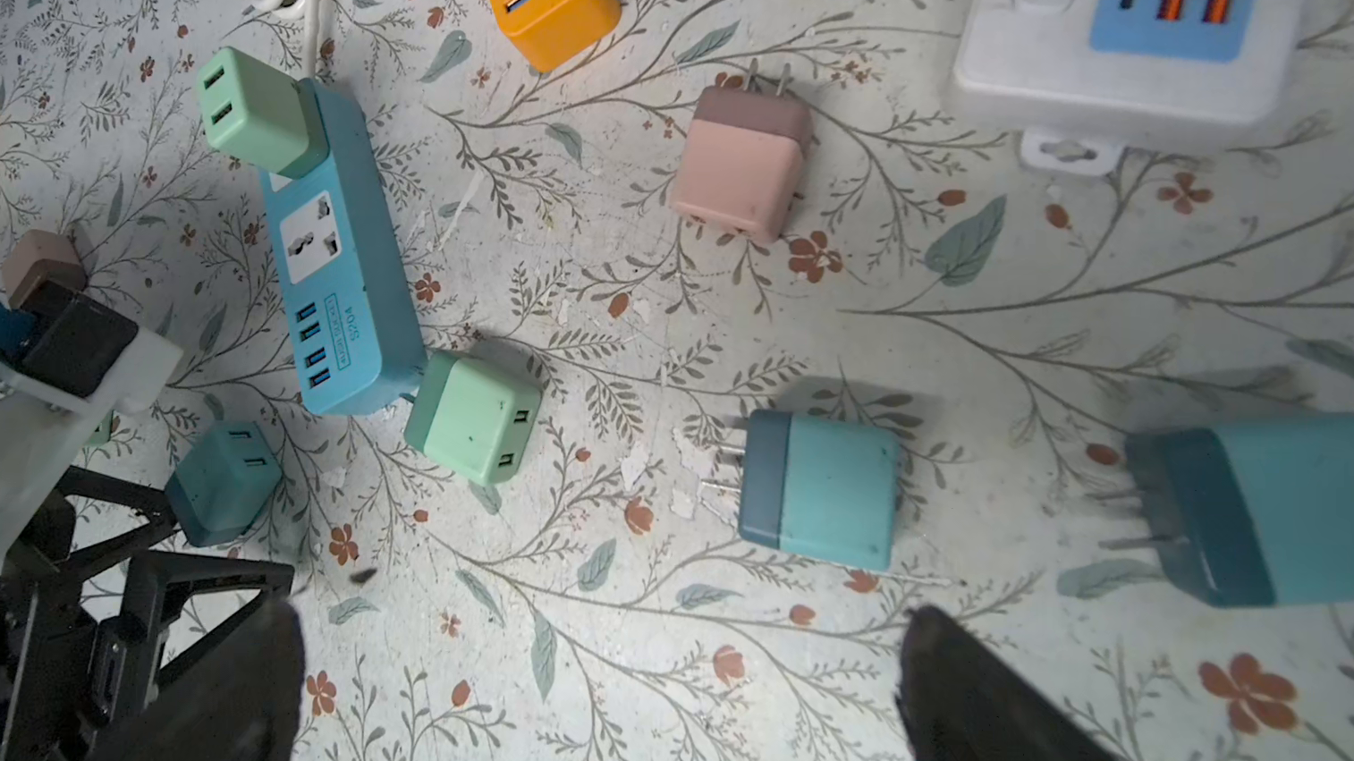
<question>Imagine sliding the paler green plug seen at 472,418 to where the blue power strip seen at 342,256 is: how far left/right, up/down and forward/back does it go, by the camera's axes? Report lengths in centimetres.</question>
<answer>6.8 centimetres to the left, 6.4 centimetres up, 3.7 centimetres forward.</answer>
<question>Would the robot find the paler green plug too wide for its fingers, which open to 2 centimetres?</question>
<answer>Yes.</answer>
